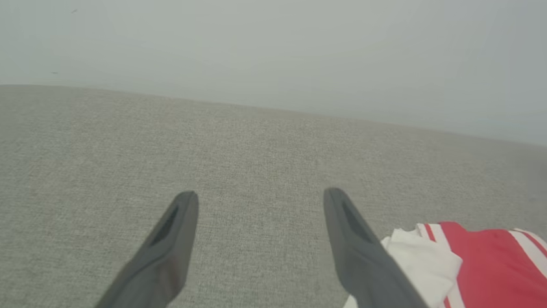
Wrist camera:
**Question:** At what distance from the camera does point (263, 284) appear? Give it in centimetres. Just the number.
**Answer:** 19.2

**Question:** Compare the depth of point (111, 114) and point (367, 58). Which is farther?
**Answer:** point (367, 58)

**Question:** Calculate the distance from point (243, 140) to point (163, 15). Give it in centimetres. Just the number.
**Answer:** 30.8

**Question:** Find the depth of point (300, 136). Give it in centimetres. Just the number.
**Answer:** 35.3

**Question:** distance from camera to point (243, 140)? Give it in centimetres. Just the number.
**Answer:** 32.9

**Question:** What's the length of the vector from point (274, 297) to point (111, 114)? Give it in centimetres. Just the number.
**Answer:** 27.6

**Question:** Camera-to-point (163, 15) range? Give it in centimetres. Just the number.
**Answer:** 51.2

**Question:** What's the distance to point (274, 297) from the camera position? Give it in centimetres. Just the number.
**Answer:** 18.6

